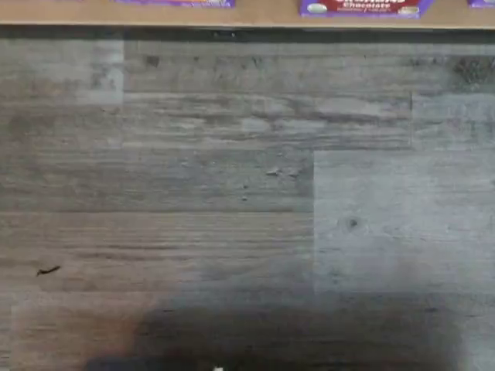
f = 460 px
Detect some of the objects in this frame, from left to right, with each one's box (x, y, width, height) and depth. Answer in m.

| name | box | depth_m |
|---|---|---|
| small dark debris | [145, 56, 15, 12] | 0.611 |
| small dark debris | [265, 167, 15, 9] | 0.605 |

